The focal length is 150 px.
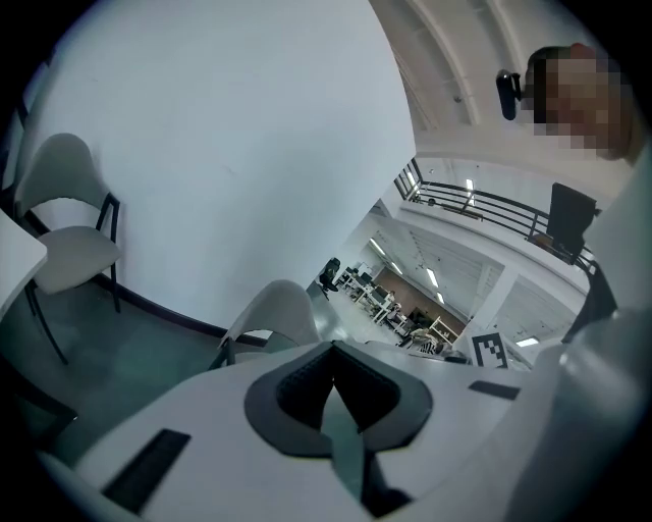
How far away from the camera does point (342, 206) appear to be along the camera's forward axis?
93.8 centimetres

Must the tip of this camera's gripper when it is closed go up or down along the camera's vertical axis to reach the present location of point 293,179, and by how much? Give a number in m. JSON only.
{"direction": "up", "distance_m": 0.493}

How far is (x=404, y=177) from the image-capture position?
2.997 meters

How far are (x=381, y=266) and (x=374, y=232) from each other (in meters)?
1.421

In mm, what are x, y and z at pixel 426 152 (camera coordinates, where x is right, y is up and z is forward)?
(2892, 3304, 3538)

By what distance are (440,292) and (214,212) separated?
6.338 meters

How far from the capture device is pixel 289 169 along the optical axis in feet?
2.325

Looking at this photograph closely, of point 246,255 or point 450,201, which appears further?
point 450,201

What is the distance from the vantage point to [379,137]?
80.8 cm

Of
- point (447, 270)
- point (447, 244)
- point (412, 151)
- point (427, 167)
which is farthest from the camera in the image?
point (427, 167)

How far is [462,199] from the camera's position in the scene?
2.532 m

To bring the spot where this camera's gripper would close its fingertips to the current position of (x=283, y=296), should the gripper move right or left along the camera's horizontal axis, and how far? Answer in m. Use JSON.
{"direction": "left", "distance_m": 0.214}

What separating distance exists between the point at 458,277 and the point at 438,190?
2.275m

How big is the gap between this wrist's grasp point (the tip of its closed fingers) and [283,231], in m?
0.819

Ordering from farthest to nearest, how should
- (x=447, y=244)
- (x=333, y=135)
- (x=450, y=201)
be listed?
(x=450, y=201)
(x=447, y=244)
(x=333, y=135)

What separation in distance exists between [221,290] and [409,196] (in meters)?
3.829

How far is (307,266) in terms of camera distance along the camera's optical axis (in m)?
1.025

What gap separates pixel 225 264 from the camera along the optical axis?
0.771 meters

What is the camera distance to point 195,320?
0.801 m

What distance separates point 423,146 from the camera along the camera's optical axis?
361.5 centimetres

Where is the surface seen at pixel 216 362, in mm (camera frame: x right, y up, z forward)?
(-425, -375, 444)

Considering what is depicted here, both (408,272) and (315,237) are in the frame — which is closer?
(315,237)

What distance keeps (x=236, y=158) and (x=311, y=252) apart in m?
0.669

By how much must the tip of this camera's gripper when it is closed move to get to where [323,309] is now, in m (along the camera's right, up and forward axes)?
(-0.131, -0.967, 3.198)

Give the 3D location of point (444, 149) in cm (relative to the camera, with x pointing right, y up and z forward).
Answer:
(324.8, 320.8, 311.9)

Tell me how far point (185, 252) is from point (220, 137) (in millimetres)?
596

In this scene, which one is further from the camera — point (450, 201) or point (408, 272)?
point (408, 272)
